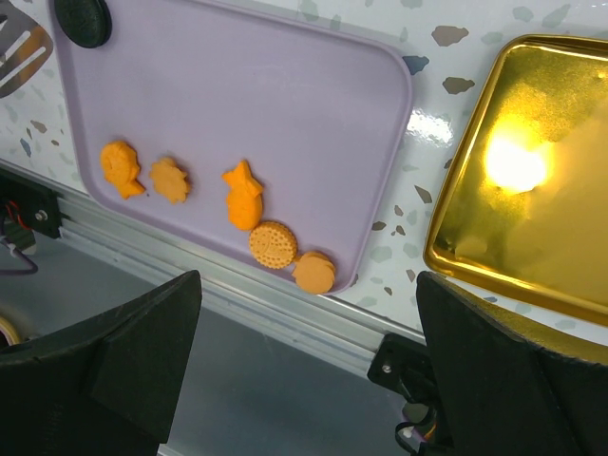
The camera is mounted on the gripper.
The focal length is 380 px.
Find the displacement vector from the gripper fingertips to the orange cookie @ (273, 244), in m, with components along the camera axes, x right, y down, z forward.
(-0.034, -0.008, 0.197)
